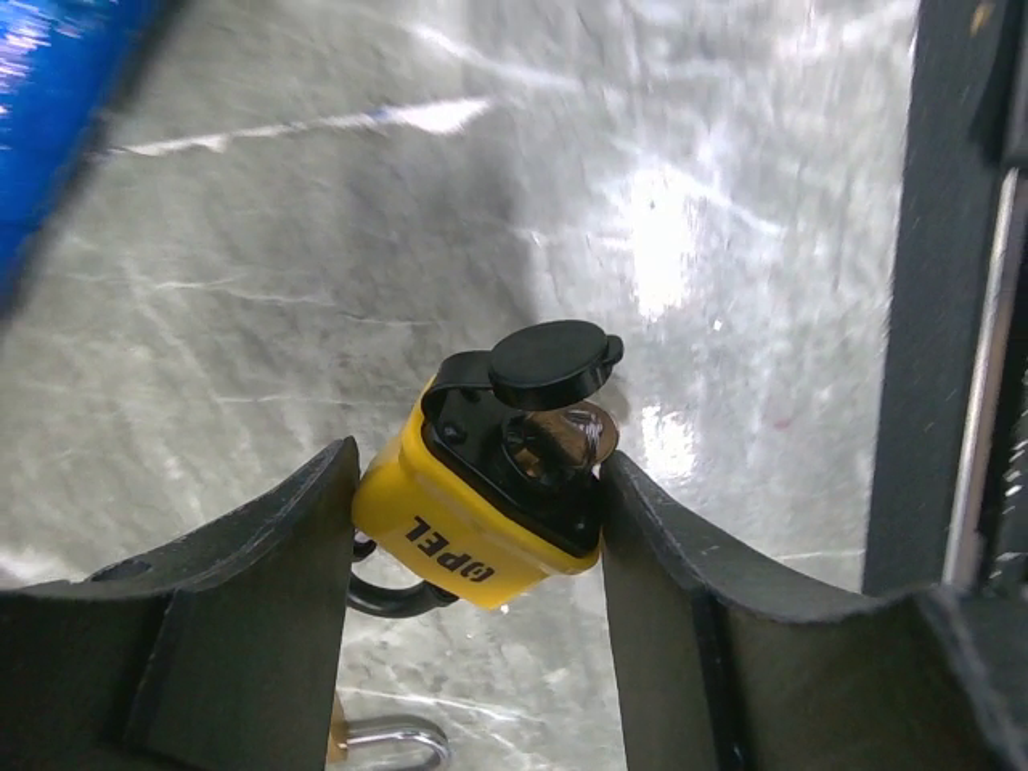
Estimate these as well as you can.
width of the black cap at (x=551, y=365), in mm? roughly 22 millimetres
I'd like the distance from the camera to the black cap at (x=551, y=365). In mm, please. roughly 109 millimetres
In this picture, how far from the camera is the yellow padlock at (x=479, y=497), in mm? roughly 120 millimetres
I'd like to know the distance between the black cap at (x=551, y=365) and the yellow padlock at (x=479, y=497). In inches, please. roughly 1.2 inches
